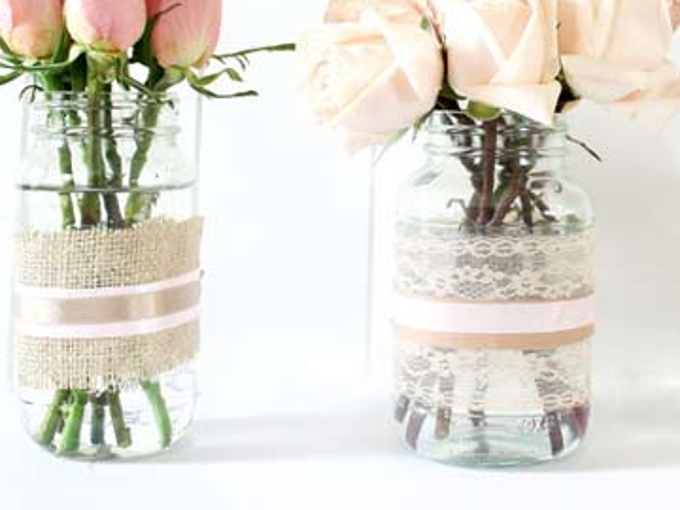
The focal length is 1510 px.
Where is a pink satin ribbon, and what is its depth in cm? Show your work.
Position in the image: (493, 316)
Edge pixels: (395, 314), (594, 316)
Span in pixels = √((594 - 395)² + (316 - 314)²) = 199 px
Actual span ≈ 9.4 cm
Depth = focal length · actual span / span in pixels = 1510 · 9.4 / 199 = 71.3 cm
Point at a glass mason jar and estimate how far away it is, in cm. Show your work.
Position in the image: (108, 272)
Edge pixels: (101, 458), (112, 95)
Span in pixels = √((112 - 101)² + (458 - 95)²) = 363 px
Actual span ≈ 17.4 cm
Depth = focal length · actual span / span in pixels = 1510 · 17.4 / 363 = 72.4 cm
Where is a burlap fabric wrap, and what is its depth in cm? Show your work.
Position in the image: (110, 278)
Edge pixels: (16, 356), (199, 250)
Span in pixels = √((199 - 16)² + (356 - 250)²) = 211 px
Actual span ≈ 10.0 cm
Depth = focal length · actual span / span in pixels = 1510 · 10.0 / 211 = 71.6 cm
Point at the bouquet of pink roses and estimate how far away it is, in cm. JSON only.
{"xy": [102, 167], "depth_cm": 72.6}
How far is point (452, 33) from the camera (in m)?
0.695
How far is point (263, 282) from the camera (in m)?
0.875
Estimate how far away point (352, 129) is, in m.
0.706
